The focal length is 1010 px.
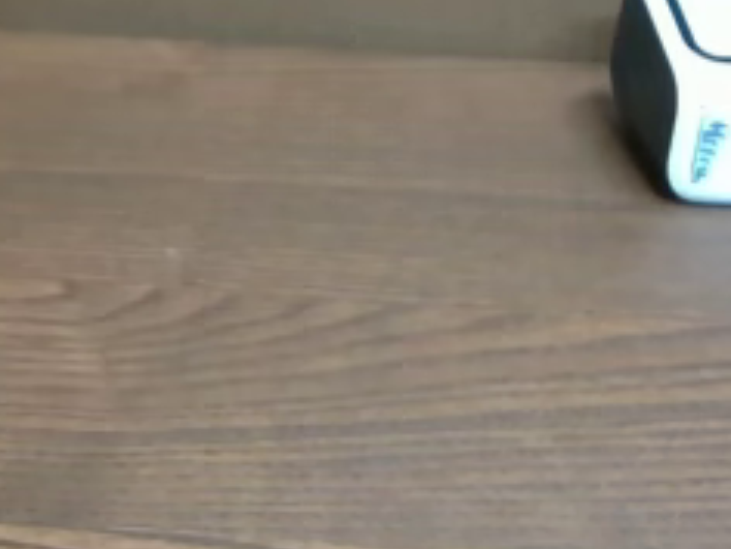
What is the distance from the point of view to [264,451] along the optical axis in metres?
0.338

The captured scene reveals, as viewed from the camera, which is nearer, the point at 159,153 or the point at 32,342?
the point at 32,342

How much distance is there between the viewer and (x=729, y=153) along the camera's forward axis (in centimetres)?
48.8

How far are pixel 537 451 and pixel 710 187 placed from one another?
20.2 centimetres

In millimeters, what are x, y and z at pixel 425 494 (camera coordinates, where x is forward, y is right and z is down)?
(334, 17, 69)

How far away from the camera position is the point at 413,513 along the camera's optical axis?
1.073 feet

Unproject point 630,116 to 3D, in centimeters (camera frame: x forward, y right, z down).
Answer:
(54.5, 13.5, -8.3)

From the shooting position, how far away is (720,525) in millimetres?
341

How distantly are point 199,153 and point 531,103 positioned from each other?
7.75 inches

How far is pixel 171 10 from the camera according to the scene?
604mm

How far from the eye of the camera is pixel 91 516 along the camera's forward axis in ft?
1.006

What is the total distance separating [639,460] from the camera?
1.178 feet

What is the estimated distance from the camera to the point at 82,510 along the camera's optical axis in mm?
308

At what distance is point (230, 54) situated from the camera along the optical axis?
1.946 feet

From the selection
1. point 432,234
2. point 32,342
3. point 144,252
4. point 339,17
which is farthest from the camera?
point 339,17

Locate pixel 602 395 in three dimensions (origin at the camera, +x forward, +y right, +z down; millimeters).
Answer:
(383, 83, 42)

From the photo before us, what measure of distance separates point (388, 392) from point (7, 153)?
0.232 metres

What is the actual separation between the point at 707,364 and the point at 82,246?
25.1 cm

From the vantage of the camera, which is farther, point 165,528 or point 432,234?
point 432,234

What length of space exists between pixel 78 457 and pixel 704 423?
21.6cm

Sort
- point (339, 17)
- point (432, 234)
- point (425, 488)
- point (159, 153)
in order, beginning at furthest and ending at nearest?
point (339, 17) → point (159, 153) → point (432, 234) → point (425, 488)

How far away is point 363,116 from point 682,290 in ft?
0.616

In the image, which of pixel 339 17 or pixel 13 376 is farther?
pixel 339 17
